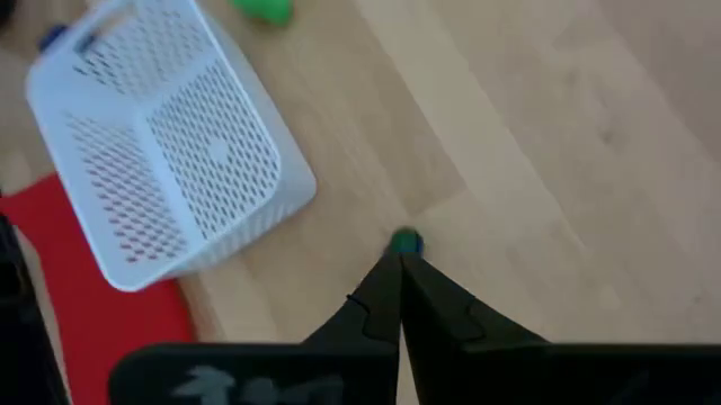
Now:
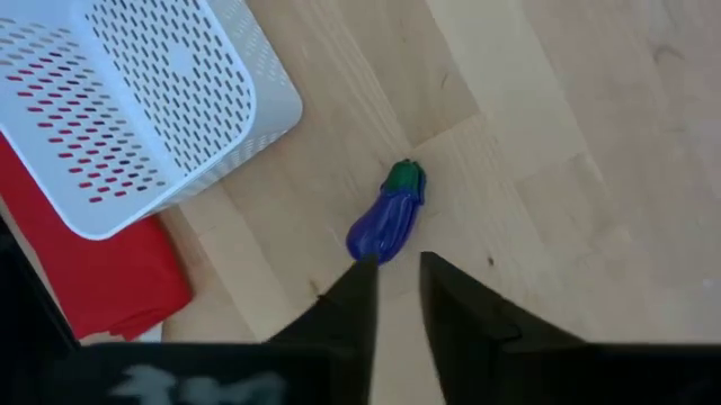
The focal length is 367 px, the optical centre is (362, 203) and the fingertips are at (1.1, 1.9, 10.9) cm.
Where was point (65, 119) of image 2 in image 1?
[119, 194]
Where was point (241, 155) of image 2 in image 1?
[263, 221]
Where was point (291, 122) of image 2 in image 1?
[306, 196]
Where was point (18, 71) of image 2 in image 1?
[91, 156]
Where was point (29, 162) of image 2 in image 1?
[86, 222]
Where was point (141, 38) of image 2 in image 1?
[188, 135]
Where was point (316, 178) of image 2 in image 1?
[325, 246]
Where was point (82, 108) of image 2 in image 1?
[133, 187]
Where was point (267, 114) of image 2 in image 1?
[288, 183]
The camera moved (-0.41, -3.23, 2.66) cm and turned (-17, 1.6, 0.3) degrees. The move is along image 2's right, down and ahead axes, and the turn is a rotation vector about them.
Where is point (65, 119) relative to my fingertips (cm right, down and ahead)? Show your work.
In image 1: (119, 194)
Lens distortion: small
Corrected for the turn = (119, 194) rotated by (17, -1.6, -0.3) degrees = (90, 81)
Shift in y = 81 - 119 = -38 px
Pixels from centre = 81 - 203 = -122 px
Depth = (focal length × move down - pixels from centre × move ahead) / shift = (367 × (-3.23) - (-122) × 2.66) / (-38) = (-1185.41 - (-324.52)) / (-38) = -860.89 / (-38) = 22.7 cm
Right of the camera ≈ -18.6 cm
Down from the camera ≈ -5.3 cm
Offset = (right, down, depth) - fingertips = (-18.6, -5.3, 22.7) - (1.1, 1.9, 10.9) = (-19.7, -7.2, 11.8) cm
Between the fingers? no
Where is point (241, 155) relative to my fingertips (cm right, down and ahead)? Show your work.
In image 1: (263, 221)
Lens distortion: small
Corrected for the turn = (263, 221) rotated by (17, -1.6, -0.3) degrees = (248, 110)
Shift in y = 110 - 155 = -45 px
Pixels from centre = 110 - 203 = -93 px
Depth = (focal length × move down - pixels from centre × move ahead) / shift = (367 × (-3.23) - (-93) × 2.66) / (-45) = (-1185.41 - (-247.38)) / (-45) = -938.03 / (-45) = 20.8 cm
Right of the camera = (x - centre x) × depth / focal length = (241 - 362) × 20.8 / 367 = -6.9 cm
Down from the camera = (y - centre y) × depth / focal length = (155 - 203) × 20.8 / 367 = -2.7 cm
Offset = (right, down, depth) - fingertips = (-6.9, -2.7, 20.8) - (1.1, 1.9, 10.9) = (-8.0, -4.6, 9.9) cm
Between the fingers? no
